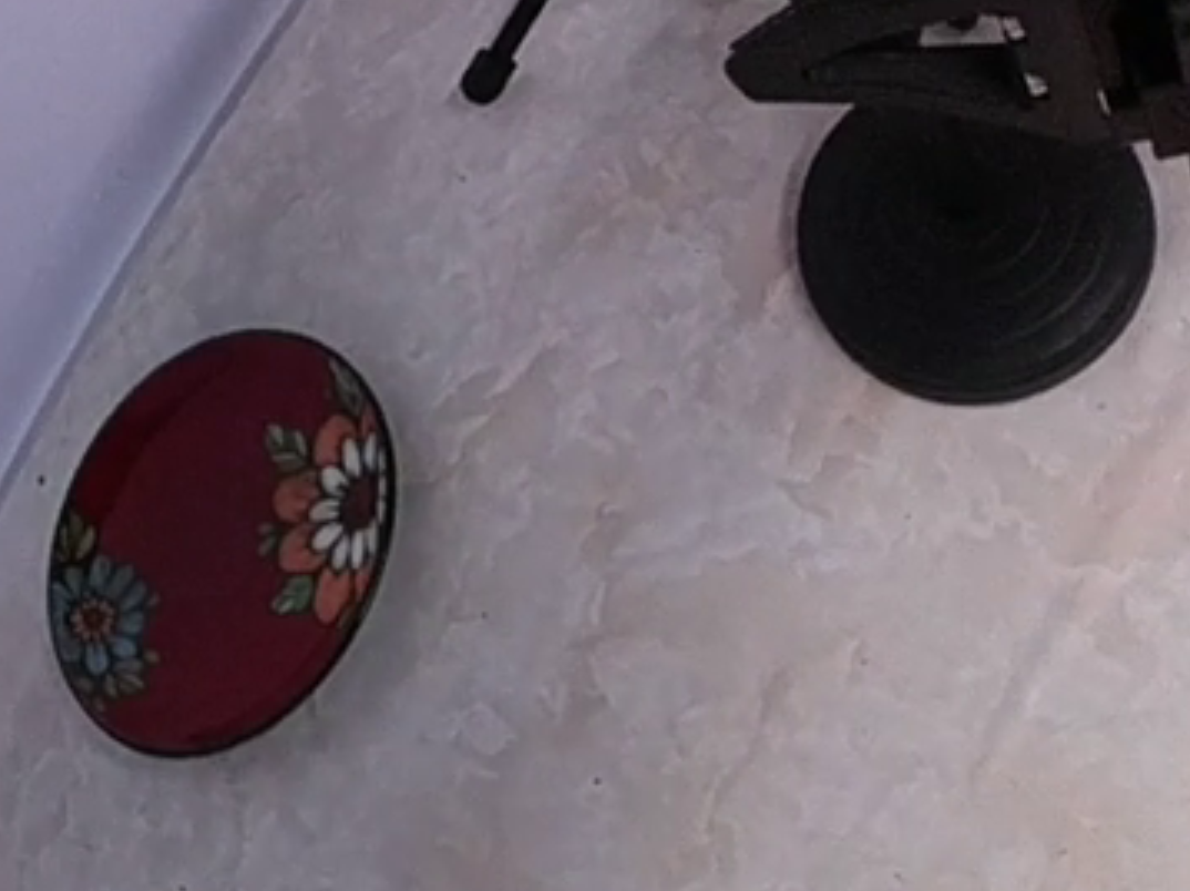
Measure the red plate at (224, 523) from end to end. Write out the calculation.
Physical size ≈ 15.8 cm
Opposite edges: (122, 738), (319, 345)
Apparent size = sqrt((319 - 122)^2 + (738 - 345)^2) = 440 px
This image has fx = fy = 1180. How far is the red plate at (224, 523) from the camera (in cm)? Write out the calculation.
Depth = focal length * physical size / apparent size = 1180 * 15.8 / 440 = 42.4 cm
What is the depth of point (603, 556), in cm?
35.6
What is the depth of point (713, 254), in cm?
36.4
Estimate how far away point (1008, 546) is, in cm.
29.5
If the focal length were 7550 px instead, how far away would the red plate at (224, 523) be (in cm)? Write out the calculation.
Depth = focal length * physical size / apparent size = 7550 * 15.8 / 440 = 271.1 cm
